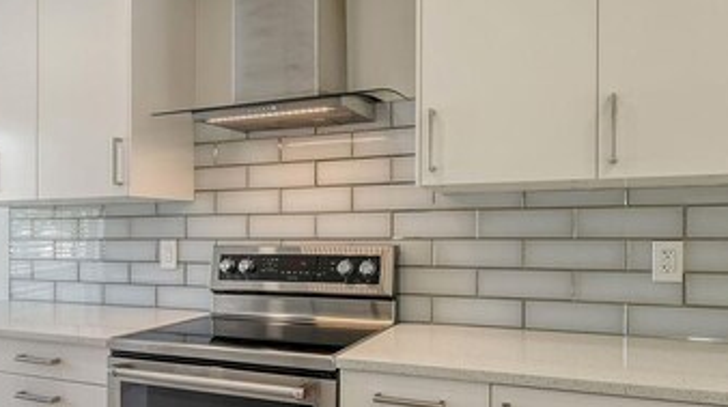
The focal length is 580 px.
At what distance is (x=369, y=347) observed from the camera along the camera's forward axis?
1638 mm

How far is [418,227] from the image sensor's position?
2089mm

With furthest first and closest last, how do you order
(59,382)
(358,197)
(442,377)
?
(358,197), (59,382), (442,377)

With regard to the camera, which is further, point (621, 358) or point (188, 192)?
point (188, 192)

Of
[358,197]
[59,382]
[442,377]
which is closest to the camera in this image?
[442,377]

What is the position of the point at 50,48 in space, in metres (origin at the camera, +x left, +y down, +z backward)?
(1.25, -0.61, -2.21)

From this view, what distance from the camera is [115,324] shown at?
6.62 feet

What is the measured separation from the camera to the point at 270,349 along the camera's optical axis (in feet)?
5.22

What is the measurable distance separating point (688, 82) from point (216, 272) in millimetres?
1674

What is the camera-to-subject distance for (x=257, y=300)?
2.19m

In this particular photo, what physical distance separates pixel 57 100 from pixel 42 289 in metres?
1.01

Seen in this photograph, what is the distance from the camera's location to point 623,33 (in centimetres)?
158

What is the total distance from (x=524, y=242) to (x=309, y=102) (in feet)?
2.80

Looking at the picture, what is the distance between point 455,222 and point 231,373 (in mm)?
930

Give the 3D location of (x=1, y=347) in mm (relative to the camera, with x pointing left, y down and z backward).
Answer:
(1286, 511, -1901)

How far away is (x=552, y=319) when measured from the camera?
6.33 ft

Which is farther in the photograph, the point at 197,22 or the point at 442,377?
the point at 197,22

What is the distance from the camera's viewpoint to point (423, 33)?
175 centimetres

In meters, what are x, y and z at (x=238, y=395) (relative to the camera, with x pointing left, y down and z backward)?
(0.36, 0.54, -1.56)

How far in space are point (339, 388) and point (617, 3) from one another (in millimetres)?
1240

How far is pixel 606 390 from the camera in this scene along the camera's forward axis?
1311mm

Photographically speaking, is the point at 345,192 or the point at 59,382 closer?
the point at 59,382

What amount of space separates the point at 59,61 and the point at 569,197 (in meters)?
1.96
